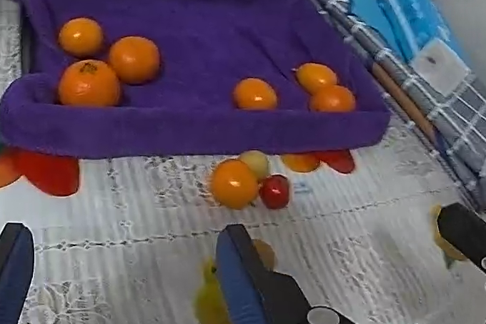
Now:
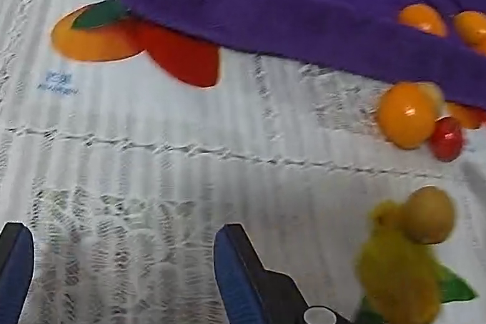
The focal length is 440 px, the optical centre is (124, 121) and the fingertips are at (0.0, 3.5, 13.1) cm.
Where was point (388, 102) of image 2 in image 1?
[217, 177]
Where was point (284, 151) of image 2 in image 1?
[132, 233]
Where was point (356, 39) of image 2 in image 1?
[190, 131]
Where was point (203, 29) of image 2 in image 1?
[65, 149]
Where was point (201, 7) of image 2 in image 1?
[60, 134]
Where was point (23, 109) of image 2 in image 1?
out of view
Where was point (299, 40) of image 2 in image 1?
[141, 142]
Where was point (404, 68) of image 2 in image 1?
[236, 140]
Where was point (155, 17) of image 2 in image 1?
[28, 146]
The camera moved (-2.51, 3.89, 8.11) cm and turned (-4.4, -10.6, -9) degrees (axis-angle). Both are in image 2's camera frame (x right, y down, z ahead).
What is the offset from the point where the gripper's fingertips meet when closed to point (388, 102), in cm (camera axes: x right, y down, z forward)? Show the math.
Match in image 1: (217, 177)
Lens distortion: too large to triangulate
Depth by eye ≈ 19.3 cm
Right of the camera ≈ 13.3 cm
Down from the camera ≈ -1.0 cm
From the fingertips = (right, down, depth) - fingertips = (13.3, -1.0, 19.3) - (0.0, 3.5, 13.1) = (13.3, -4.5, 6.2) cm
Would closing now pinch that exact spot? no
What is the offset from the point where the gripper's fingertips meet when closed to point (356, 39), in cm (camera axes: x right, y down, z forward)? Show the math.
Match in image 1: (190, 131)
Lens distortion: too large to triangulate
Depth by eye ≈ 20.8 cm
Right of the camera ≈ 12.4 cm
Down from the camera ≈ -4.4 cm
From the fingertips = (right, down, depth) - fingertips = (12.4, -4.4, 20.8) - (0.0, 3.5, 13.1) = (12.4, -7.9, 7.7) cm
Would closing now pinch that exact spot? no
